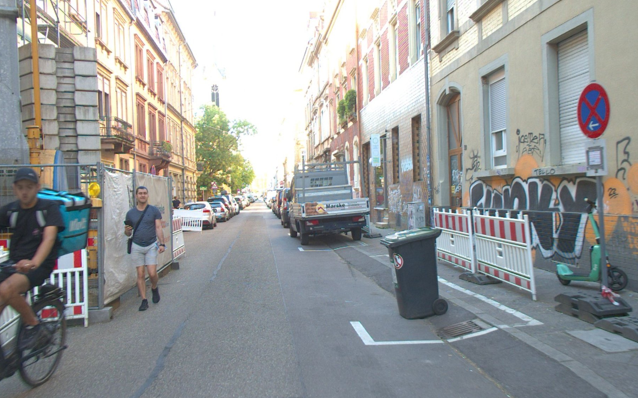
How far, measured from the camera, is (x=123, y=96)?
98.3 feet

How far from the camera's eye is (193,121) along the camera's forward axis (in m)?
61.1

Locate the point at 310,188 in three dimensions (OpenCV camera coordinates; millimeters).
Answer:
(-285, -336, 19002)

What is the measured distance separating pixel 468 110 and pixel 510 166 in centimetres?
284

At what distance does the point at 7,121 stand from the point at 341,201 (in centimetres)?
994

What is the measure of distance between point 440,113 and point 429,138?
2.73ft

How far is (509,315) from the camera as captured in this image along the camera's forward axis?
21.2ft

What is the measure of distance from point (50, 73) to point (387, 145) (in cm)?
1383

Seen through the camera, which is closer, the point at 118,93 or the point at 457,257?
the point at 457,257

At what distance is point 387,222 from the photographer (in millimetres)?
22530

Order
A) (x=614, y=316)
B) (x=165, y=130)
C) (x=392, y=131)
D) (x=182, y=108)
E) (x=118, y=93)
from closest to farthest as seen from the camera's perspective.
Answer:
(x=614, y=316)
(x=392, y=131)
(x=118, y=93)
(x=165, y=130)
(x=182, y=108)

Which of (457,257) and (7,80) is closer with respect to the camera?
(7,80)

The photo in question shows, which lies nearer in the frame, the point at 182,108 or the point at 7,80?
the point at 7,80

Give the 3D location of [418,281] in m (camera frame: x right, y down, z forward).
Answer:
(1.26, 0.99, 7.19)

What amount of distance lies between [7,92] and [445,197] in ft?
36.3

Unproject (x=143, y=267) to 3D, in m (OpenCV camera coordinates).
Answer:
(-2.53, 0.94, 8.25)

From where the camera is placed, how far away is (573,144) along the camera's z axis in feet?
31.0

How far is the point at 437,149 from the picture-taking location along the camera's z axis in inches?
641

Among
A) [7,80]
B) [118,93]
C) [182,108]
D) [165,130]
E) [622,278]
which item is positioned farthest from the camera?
[182,108]

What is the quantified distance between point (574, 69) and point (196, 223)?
19815 mm

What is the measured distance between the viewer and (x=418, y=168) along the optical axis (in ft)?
61.5

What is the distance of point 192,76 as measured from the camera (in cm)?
6107

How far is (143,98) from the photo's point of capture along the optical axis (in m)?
34.3
